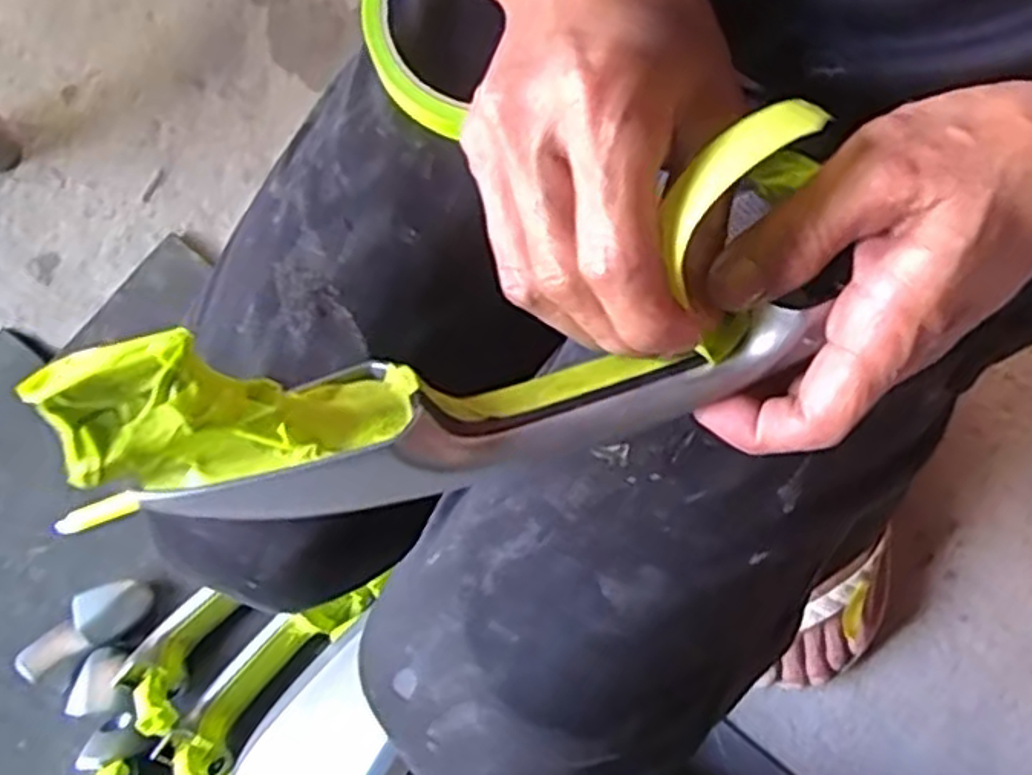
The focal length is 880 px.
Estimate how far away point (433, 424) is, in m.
0.228
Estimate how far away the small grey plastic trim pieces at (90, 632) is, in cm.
65.9
